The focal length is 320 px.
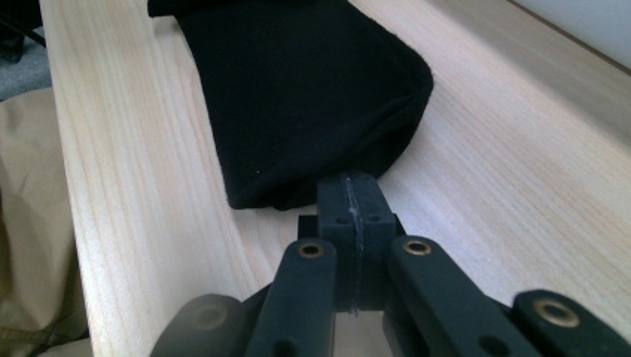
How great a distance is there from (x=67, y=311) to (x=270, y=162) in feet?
0.90

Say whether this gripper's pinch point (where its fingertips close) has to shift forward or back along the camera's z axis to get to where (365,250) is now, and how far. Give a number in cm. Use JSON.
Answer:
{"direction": "back", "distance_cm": 4.5}

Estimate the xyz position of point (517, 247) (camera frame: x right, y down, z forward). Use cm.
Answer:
(6.4, 2.2, 10.1)

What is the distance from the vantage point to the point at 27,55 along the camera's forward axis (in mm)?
1091

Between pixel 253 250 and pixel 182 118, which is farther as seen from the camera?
pixel 182 118

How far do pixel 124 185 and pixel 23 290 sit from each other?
196mm

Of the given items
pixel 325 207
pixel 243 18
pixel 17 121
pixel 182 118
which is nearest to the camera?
pixel 325 207

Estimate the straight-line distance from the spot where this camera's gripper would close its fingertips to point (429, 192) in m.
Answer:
0.03

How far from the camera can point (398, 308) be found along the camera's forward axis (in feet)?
0.21

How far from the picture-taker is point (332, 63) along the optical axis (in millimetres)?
135

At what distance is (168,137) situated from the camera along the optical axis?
144 mm

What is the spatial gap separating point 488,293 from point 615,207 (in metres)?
0.05

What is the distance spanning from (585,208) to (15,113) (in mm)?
396

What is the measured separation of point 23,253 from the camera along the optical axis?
24.4 cm

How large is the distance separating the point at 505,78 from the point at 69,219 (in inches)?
12.17

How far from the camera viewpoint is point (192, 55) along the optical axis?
0.17 m

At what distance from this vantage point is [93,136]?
152 millimetres

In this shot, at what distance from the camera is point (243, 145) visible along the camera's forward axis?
0.12m

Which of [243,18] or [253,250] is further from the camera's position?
[243,18]

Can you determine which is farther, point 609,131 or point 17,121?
point 17,121

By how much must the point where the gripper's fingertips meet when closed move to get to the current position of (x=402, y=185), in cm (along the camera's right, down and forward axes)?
(2.3, -0.4, 0.5)

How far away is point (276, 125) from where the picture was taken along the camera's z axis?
121mm

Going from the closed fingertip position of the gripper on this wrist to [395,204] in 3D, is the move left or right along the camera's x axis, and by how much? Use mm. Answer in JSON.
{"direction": "right", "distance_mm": 19}

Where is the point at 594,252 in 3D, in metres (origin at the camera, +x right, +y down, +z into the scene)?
(0.085, 0.023, 0.098)

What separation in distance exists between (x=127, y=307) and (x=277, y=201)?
0.215ft

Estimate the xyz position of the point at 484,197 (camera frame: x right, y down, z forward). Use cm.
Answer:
(5.8, 0.7, 11.1)

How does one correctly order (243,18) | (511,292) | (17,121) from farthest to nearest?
(17,121)
(243,18)
(511,292)
